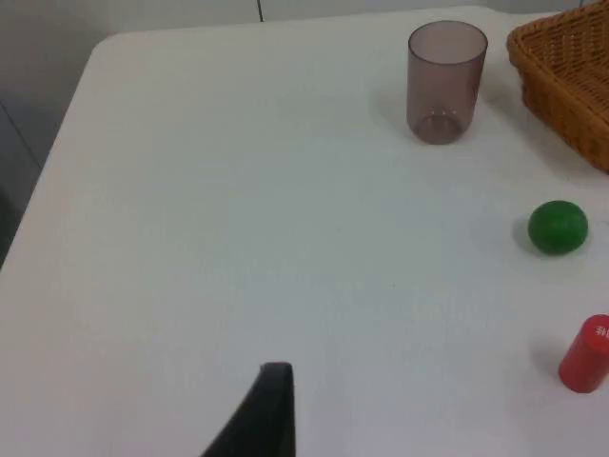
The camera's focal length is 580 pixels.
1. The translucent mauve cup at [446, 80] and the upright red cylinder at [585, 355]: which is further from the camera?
the translucent mauve cup
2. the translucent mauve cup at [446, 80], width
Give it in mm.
approx. 64 mm
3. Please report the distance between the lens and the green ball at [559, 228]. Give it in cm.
approx. 45.3 cm
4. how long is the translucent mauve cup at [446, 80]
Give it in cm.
approx. 11.3 cm
